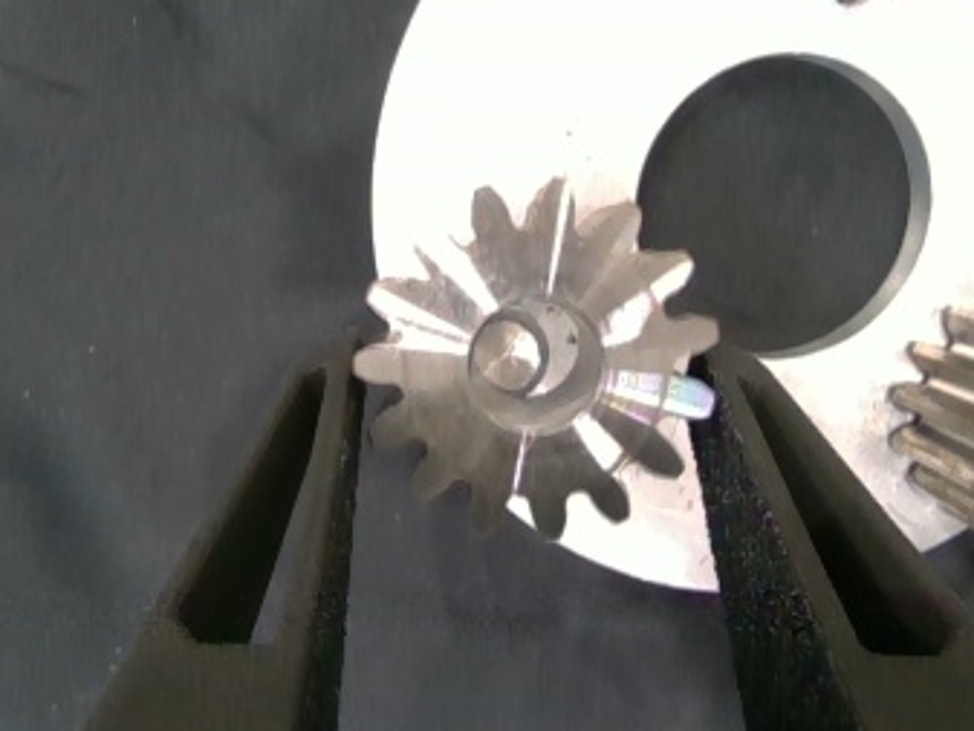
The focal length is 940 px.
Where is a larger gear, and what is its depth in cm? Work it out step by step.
Position in the image: (533, 353)
Edge pixels: (415, 478), (669, 252)
Size in the image = sqrt((669 - 415)**2 + (478 - 252)**2) = 340 px
Actual size ~ 4.1 cm
Depth = focal length * actual size / size in the image = 940 * 4.1 / 340 = 11.3 cm
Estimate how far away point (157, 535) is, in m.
0.176
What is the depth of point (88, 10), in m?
0.156
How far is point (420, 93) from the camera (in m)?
0.155
